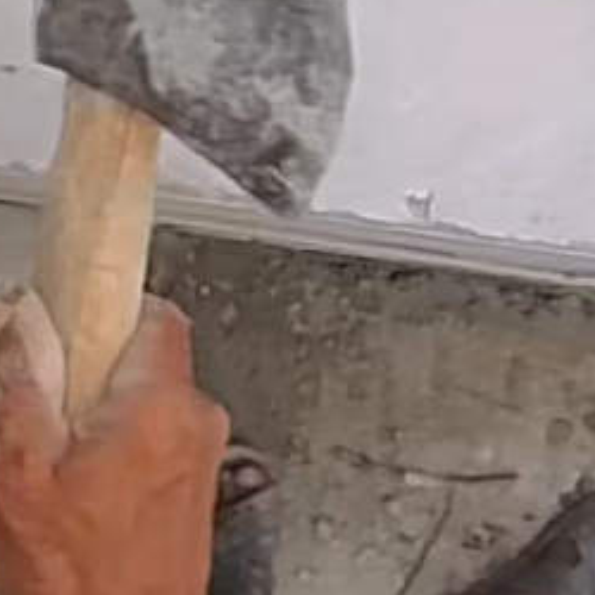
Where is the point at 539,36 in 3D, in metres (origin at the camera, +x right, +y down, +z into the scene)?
(0.082, -0.089, 0.504)

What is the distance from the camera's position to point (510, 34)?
0.504 meters

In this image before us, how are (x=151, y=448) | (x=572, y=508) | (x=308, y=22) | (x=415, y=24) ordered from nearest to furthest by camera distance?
(x=308, y=22)
(x=151, y=448)
(x=415, y=24)
(x=572, y=508)

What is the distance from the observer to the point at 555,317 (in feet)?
4.466

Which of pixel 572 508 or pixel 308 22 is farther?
pixel 572 508

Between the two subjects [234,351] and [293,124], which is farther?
[234,351]

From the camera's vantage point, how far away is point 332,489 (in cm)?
136.7

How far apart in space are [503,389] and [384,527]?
0.174 metres

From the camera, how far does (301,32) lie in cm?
35.3

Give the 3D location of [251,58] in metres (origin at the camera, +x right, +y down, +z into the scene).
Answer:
(-0.012, -0.061, 0.363)

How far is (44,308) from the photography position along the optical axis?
41.6cm

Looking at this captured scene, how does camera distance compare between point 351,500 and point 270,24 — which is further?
point 351,500

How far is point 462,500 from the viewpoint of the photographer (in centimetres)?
136.7

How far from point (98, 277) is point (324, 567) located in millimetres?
998

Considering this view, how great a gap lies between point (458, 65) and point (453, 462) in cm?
90.1

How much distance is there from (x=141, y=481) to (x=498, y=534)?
1.006m

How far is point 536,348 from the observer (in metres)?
1.365

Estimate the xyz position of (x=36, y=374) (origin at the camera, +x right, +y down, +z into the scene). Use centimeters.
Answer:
(-7.6, 2.3, 40.7)

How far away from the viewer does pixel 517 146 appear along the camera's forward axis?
0.505m

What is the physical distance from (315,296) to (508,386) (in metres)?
0.202

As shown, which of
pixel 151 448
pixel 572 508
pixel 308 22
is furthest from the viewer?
pixel 572 508

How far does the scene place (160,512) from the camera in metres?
0.402
